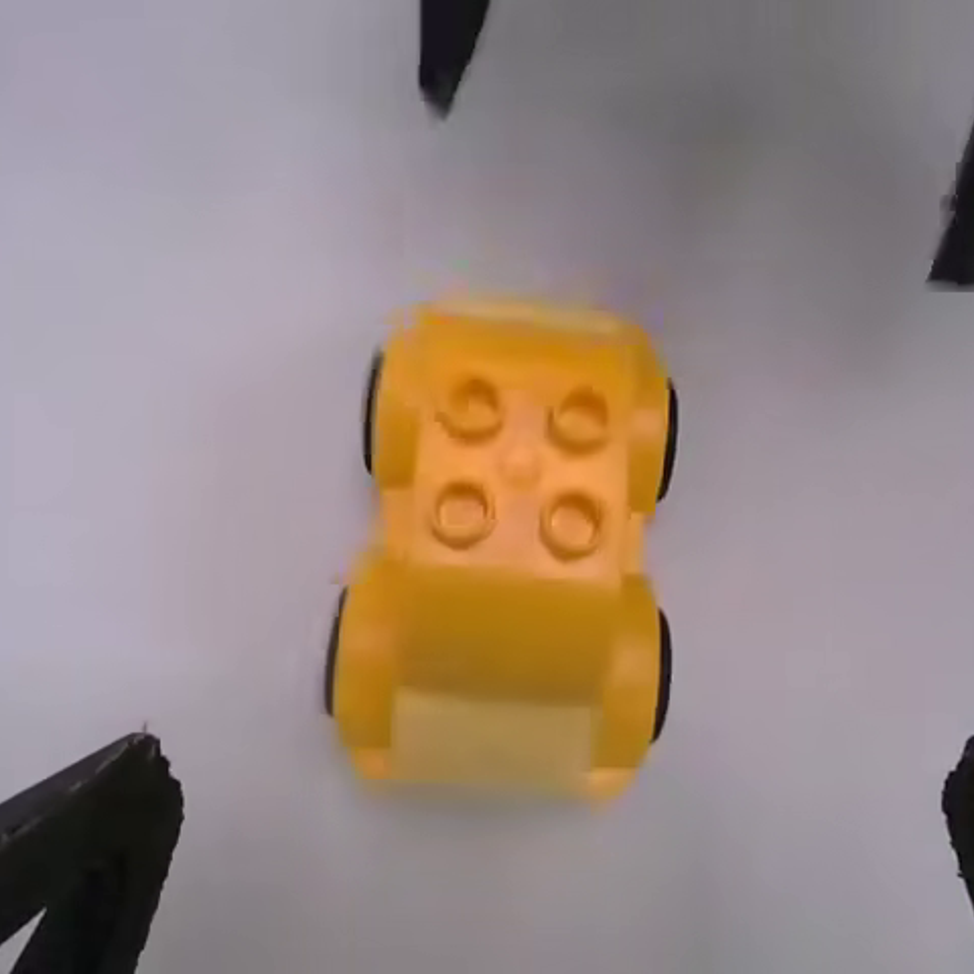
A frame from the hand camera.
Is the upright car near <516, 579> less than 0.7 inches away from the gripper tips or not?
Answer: Nope
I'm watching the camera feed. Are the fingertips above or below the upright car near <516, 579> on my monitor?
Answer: Below
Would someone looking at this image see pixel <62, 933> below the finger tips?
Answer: Yep
